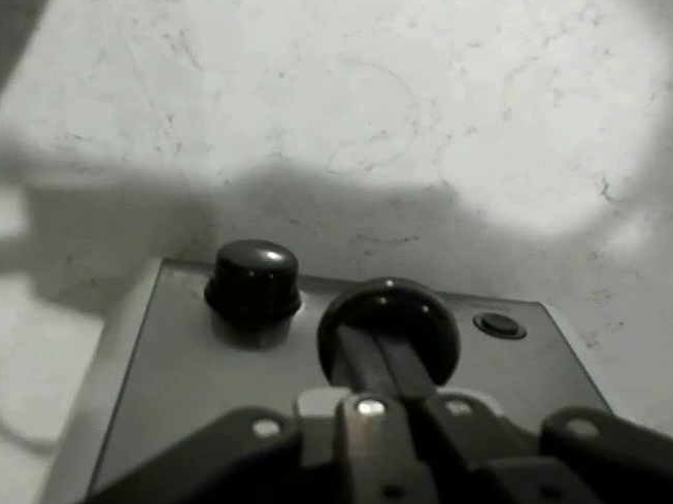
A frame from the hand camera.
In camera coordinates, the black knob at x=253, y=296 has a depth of 22.1 centimeters.
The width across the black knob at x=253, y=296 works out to 2.6 centimeters.
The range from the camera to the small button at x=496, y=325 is 23.2 centimeters.
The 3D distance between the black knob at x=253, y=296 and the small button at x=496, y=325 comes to 7.7 centimeters.
